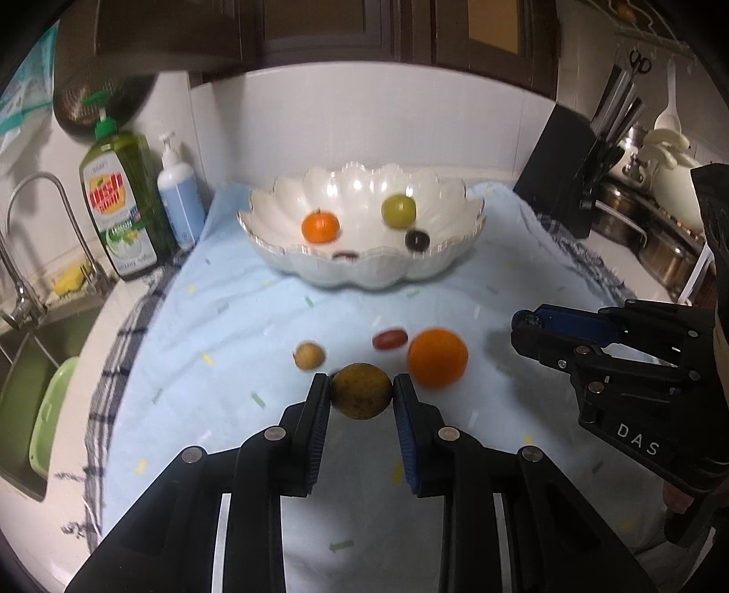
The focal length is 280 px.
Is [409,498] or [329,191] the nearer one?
[409,498]

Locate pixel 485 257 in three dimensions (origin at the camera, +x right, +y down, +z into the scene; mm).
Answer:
(154, -65, 319)

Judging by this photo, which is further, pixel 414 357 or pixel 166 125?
pixel 166 125

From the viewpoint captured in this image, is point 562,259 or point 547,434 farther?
point 562,259

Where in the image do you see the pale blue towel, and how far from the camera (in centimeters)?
(228, 319), 25.0 centimeters

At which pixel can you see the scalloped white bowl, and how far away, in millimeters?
(292, 260), 231 millimeters

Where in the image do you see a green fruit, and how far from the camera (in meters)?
(398, 210), 0.334 meters

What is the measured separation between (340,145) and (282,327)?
0.32 m

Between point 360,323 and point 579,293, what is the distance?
0.900ft

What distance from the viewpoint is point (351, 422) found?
0.591 ft

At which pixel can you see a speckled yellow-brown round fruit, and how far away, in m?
(360, 390), 0.111 m

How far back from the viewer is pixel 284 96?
31.4 centimetres

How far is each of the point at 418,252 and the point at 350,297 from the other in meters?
0.10

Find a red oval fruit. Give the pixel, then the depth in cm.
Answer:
[389,339], 22.2 cm

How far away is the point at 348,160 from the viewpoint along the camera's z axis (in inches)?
16.24

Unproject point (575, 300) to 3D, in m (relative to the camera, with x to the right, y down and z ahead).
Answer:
(0.253, -0.012, 0.260)

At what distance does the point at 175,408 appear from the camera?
178 mm

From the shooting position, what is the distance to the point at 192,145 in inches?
12.57

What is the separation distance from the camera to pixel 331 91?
324 mm

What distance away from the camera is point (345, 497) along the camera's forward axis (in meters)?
0.14

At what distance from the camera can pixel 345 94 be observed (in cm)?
33.2

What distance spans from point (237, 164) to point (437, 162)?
0.34 metres
